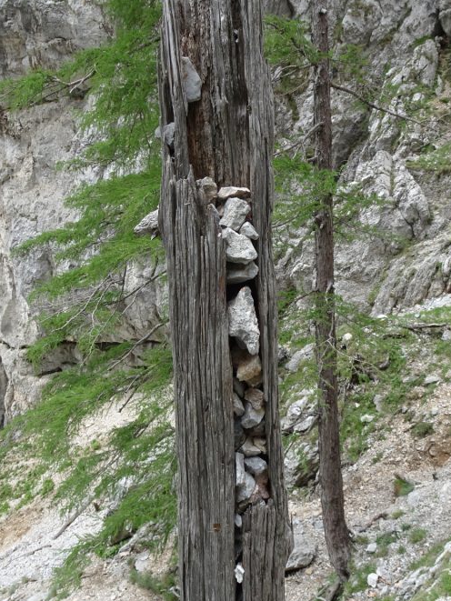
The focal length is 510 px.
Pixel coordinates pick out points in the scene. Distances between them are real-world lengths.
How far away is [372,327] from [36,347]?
12.2 feet

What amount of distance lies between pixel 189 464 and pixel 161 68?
1.96 meters

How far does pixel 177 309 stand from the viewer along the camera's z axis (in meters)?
2.52

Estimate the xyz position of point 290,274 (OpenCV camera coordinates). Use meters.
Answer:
(1.91, -0.76, 14.79)

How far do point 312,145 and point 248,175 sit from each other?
4308 millimetres

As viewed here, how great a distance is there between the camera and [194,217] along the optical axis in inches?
94.0

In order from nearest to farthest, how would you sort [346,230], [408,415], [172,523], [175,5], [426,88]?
[175,5] < [172,523] < [408,415] < [346,230] < [426,88]

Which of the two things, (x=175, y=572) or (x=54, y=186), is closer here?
(x=175, y=572)

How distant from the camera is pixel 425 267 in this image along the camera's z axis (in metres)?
11.8

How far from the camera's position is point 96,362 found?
591 centimetres

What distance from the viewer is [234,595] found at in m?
2.51

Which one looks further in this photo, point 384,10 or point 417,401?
point 384,10

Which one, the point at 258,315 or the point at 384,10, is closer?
the point at 258,315

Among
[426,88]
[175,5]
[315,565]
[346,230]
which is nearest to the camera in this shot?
[175,5]

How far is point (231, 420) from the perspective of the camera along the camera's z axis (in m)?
2.45

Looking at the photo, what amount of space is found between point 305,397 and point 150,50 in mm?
6422

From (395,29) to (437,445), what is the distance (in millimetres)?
15656

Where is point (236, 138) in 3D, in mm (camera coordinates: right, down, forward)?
(59, -806, 2549)

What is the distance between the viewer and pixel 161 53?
2535 millimetres

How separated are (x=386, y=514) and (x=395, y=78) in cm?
1429

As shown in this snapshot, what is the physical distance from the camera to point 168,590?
7.48 m

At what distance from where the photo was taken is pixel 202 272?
2414 millimetres

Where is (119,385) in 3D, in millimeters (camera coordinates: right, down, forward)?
(-1116, 906, 5439)
